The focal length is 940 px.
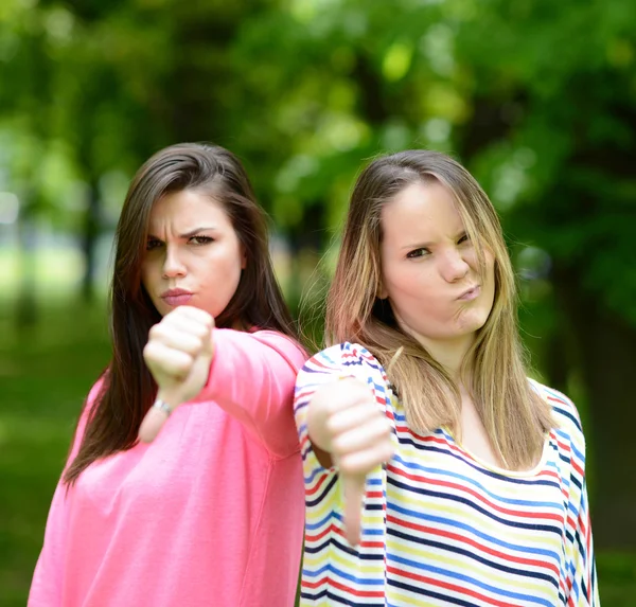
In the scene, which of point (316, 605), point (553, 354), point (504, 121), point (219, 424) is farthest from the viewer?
point (553, 354)

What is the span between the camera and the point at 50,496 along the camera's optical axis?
8211mm

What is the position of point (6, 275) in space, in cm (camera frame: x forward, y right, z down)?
(4556, -1509, -134)

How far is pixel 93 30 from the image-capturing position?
9.95 meters

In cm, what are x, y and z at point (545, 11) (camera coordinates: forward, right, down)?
(473, 114, -147)

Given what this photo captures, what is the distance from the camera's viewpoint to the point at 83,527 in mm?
2107

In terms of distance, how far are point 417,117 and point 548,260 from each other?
13.3ft

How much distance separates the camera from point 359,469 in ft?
4.42

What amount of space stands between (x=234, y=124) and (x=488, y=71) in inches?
270

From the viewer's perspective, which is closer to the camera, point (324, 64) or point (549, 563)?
point (549, 563)

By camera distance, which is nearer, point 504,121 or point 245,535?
point 245,535

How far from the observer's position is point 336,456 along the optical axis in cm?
141

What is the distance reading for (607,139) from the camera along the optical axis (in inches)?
212

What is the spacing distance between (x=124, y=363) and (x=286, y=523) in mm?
556

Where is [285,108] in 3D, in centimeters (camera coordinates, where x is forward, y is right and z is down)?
(1277, -44, -265)

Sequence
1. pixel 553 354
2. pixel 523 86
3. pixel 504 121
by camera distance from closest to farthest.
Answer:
pixel 523 86, pixel 504 121, pixel 553 354

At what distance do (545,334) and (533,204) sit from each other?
1.87 m

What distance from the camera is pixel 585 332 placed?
6367 mm

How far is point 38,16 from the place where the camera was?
1002 cm

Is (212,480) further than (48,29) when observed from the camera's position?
No

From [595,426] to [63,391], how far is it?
9.39 m

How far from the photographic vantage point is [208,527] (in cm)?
197

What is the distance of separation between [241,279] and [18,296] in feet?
92.0
